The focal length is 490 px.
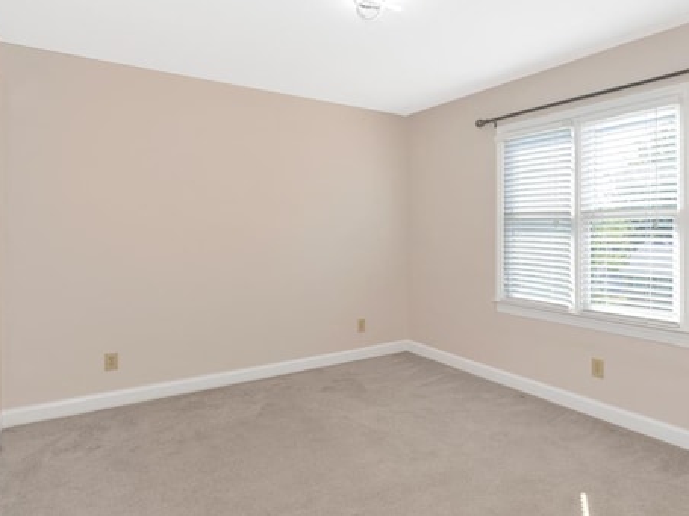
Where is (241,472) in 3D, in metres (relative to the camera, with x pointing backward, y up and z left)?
(-2.65, -1.12, 0.53)

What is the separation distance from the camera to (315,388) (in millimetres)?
3950

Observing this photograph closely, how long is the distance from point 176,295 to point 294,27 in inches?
84.8

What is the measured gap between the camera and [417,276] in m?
4.92

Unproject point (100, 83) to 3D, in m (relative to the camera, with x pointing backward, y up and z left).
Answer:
(-3.48, 1.22, 1.69)

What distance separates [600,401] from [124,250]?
11.3ft

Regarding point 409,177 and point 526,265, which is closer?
point 526,265

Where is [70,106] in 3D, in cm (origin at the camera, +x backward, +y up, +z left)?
(-340, 103, 184)

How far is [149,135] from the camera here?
3671 millimetres

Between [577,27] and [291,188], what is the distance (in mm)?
2520

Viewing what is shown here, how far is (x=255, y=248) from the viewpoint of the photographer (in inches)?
164

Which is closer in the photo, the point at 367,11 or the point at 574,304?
the point at 367,11

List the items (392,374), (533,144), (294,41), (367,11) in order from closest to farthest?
(367,11) → (294,41) → (533,144) → (392,374)

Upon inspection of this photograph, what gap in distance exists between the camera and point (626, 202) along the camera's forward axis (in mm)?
2984

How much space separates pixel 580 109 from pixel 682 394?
1889mm

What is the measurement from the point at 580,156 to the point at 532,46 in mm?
819

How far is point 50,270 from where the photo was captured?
3409mm

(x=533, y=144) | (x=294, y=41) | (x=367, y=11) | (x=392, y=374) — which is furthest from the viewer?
(x=392, y=374)

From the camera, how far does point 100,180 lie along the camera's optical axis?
11.6 ft

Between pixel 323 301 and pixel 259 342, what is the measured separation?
69 cm

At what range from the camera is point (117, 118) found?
355 centimetres

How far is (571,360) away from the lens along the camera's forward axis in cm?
338
